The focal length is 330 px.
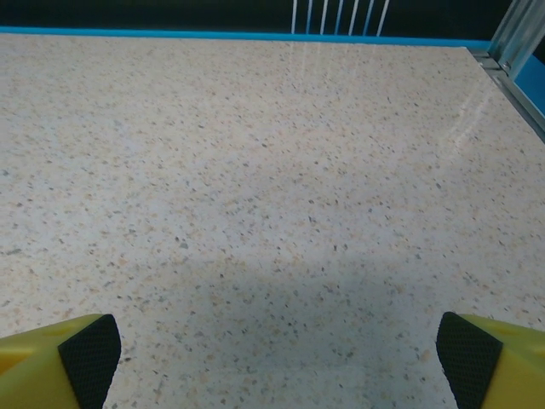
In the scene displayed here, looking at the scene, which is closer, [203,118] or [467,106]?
[203,118]

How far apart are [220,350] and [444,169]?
0.696 ft

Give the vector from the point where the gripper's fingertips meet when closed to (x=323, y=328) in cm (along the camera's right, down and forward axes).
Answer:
(2.5, 3.0, 8.6)

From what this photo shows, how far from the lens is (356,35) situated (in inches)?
16.09

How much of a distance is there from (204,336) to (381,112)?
0.243m

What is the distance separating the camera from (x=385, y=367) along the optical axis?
0.168 metres

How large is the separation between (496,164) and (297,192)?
168mm

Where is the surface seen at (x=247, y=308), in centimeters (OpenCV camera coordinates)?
(-1.5, 5.5, 18.4)

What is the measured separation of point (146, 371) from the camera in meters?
0.161

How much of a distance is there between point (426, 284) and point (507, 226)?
0.083 m

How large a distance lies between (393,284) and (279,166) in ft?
0.380

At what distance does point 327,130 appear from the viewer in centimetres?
28.4

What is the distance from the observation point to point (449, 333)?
88 millimetres

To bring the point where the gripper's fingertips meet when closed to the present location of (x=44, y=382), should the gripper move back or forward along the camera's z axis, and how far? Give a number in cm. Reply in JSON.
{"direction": "back", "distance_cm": 2.7}

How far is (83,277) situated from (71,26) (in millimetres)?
367

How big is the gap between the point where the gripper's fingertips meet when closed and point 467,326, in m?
0.048

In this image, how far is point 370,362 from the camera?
0.554 feet

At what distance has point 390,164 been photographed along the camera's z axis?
261 mm

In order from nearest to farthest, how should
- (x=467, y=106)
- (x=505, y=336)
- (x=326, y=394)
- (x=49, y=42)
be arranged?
(x=505, y=336) → (x=326, y=394) → (x=467, y=106) → (x=49, y=42)

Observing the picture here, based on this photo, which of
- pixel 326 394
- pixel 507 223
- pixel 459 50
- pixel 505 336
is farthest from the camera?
pixel 459 50

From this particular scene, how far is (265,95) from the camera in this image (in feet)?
1.025

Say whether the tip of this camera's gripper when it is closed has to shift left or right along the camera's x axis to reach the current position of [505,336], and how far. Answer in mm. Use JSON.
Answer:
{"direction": "right", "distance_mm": 50}

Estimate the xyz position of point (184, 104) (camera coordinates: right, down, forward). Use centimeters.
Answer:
(-8.0, -9.3, 29.8)

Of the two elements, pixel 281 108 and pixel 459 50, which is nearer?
pixel 281 108

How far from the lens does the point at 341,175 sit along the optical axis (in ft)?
0.822

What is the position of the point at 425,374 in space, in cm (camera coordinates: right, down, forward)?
(7.6, 8.4, 16.6)

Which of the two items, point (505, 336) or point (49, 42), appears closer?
point (505, 336)
